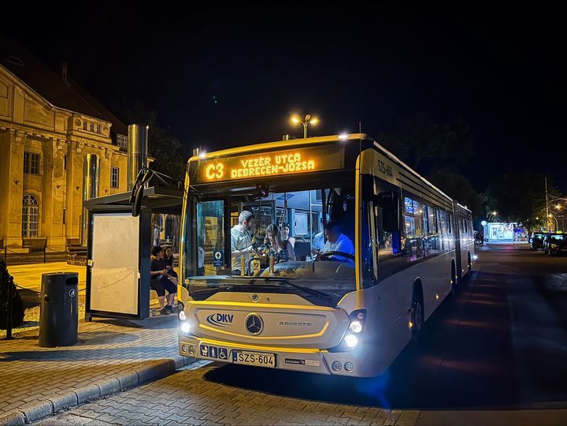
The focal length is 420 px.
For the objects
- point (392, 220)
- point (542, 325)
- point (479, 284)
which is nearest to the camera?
point (392, 220)

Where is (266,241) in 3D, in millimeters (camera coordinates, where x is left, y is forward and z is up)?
(239, 5930, -394)

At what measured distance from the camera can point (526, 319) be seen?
908 centimetres

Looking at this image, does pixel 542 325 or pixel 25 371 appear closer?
pixel 25 371

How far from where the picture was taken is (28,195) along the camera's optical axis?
103 ft

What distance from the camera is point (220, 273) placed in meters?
5.53

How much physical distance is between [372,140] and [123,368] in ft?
14.3

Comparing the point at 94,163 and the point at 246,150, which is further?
the point at 94,163

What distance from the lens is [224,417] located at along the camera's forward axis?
167 inches

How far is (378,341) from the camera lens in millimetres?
4578

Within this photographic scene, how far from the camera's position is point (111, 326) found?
27.9 feet

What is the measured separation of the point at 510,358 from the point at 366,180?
4014 mm

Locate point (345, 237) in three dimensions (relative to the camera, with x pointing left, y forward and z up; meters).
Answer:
(-0.75, 5.09, -0.30)

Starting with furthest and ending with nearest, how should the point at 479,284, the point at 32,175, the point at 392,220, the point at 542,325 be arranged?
the point at 32,175 > the point at 479,284 > the point at 542,325 > the point at 392,220

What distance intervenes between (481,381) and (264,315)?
2.98m

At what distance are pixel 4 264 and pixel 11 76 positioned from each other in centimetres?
2891

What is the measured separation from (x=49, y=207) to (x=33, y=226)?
5.92 ft

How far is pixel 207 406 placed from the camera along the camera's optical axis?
4.57m

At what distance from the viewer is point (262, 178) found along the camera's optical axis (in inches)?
203

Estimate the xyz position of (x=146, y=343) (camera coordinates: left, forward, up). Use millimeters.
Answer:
(2263, 6969, -2159)

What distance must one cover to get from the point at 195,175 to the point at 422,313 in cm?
453

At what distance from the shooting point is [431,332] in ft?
26.7

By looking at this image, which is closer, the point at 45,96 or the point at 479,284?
the point at 479,284
